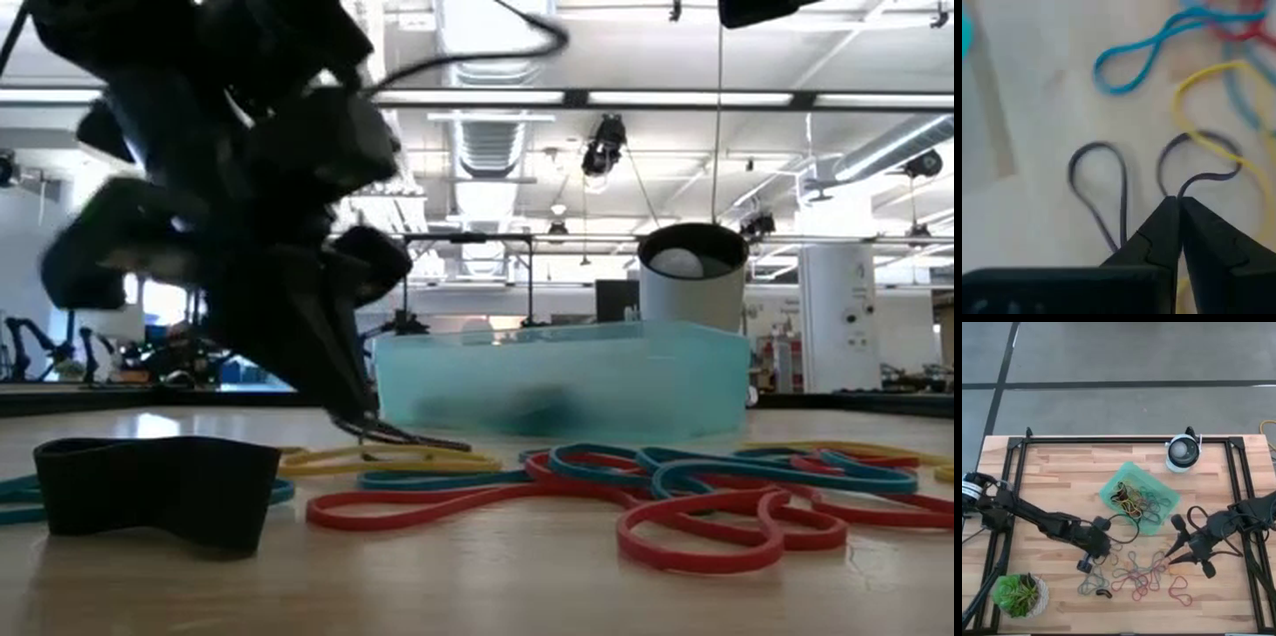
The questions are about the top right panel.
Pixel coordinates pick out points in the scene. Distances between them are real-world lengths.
The spot at pixel (982, 251) and the spot at pixel (1151, 84) sit about one hundred fourteen millimetres from each other.
The spot at pixel (982, 251) has a depth from the camera of one hundred thirty-eight millimetres.
The camera sees the spot at pixel (1098, 178) at a depth of one hundred thirty-seven millimetres.
Along the camera's viewing axis, the spot at pixel (1151, 84) is one hundred forty-six millimetres out.
Comparing how far the spot at pixel (1274, 196) and the spot at pixel (1093, 16) are from the camera, the farther is the spot at pixel (1093, 16).
In the real scene, the spot at pixel (1028, 101) and the spot at pixel (1026, 116) are separated by nine millimetres, point to point.
